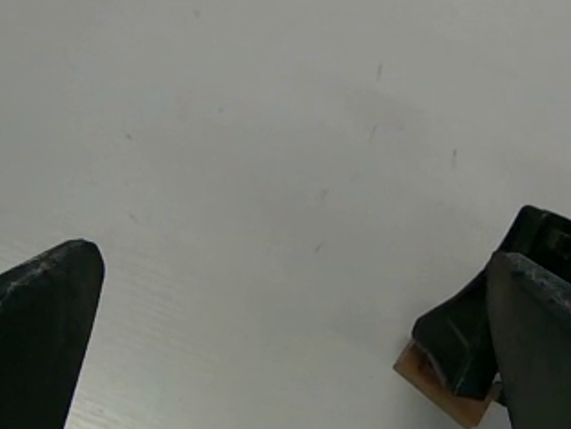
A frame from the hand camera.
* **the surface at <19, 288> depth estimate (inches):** 4.6
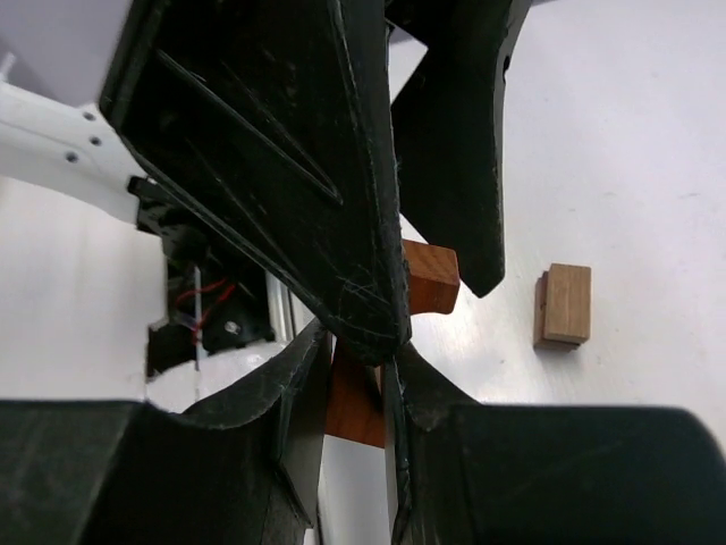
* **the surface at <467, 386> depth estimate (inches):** 14.5
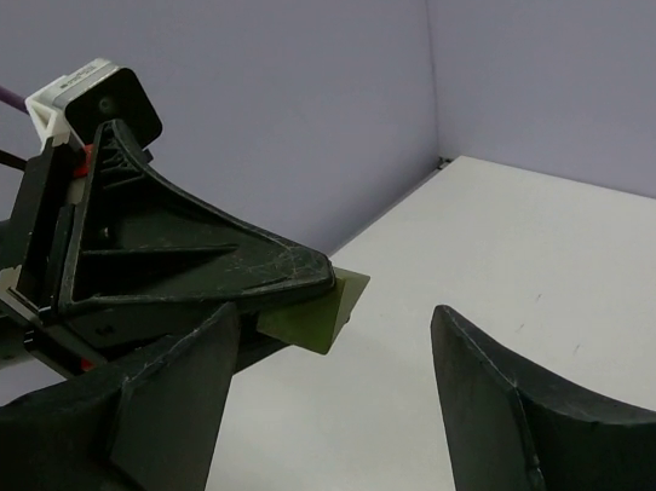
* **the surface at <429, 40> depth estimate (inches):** 32.3
